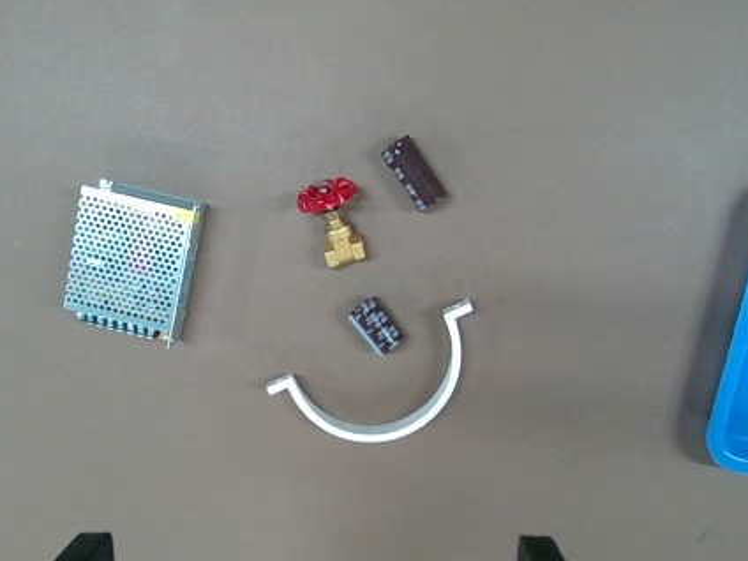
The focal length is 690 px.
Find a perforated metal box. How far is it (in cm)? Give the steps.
Pixel: (134, 244)
Edge pixels: (117, 331), (145, 191)
Size in the image = √((145 - 117)² + (331 - 191)²) = 143 px
Physical size ≈ 12.9 cm
Distance from the camera = focal length · physical size / size in the image = 690 · 12.9 / 143 = 62.2 cm
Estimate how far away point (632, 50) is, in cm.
58.0
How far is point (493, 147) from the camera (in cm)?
59.8
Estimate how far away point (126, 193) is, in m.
0.59
